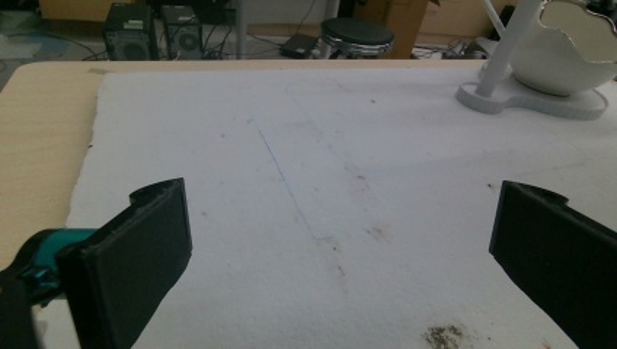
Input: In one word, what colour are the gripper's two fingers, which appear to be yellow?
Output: Black
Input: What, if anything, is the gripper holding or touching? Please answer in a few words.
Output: Nothing; the gripper is empty.
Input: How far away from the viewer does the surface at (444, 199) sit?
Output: 24.9 cm
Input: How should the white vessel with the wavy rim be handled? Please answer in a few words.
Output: Grip it gently and keep it steady.
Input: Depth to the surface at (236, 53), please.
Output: 181.3 cm
